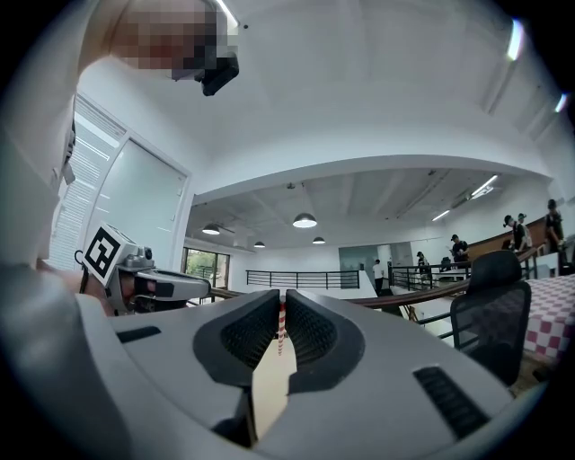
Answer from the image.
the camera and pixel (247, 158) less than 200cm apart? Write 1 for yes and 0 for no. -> 1
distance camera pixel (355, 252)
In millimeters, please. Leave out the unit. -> 6330
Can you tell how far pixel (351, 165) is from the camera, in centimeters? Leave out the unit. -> 121.6
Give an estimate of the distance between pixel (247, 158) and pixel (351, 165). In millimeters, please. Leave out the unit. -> 1240
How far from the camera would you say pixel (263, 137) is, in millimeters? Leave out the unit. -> 1640
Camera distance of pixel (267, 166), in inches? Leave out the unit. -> 56.2
